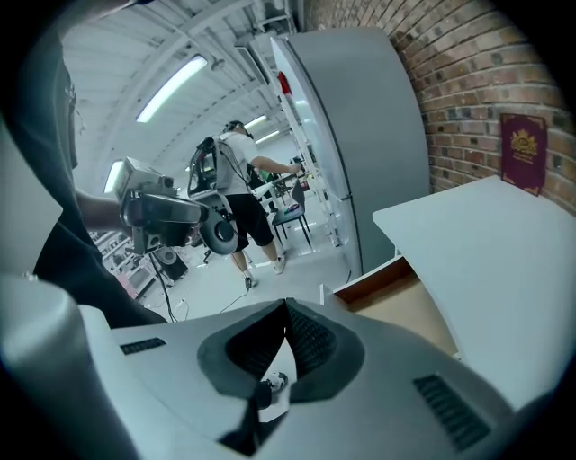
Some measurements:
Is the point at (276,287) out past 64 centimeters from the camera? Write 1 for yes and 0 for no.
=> 1
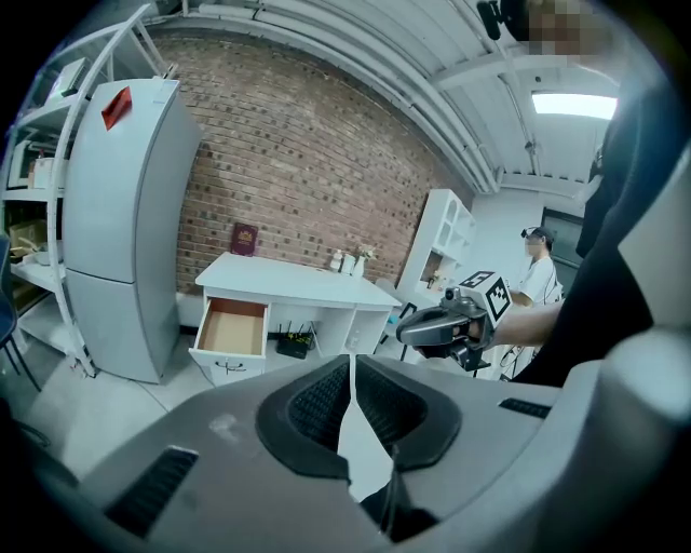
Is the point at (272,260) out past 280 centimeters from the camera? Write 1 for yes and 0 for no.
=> 0
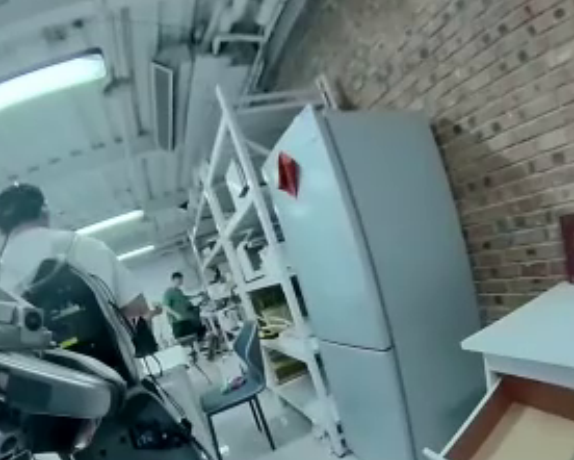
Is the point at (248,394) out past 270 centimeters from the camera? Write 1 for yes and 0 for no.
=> 0
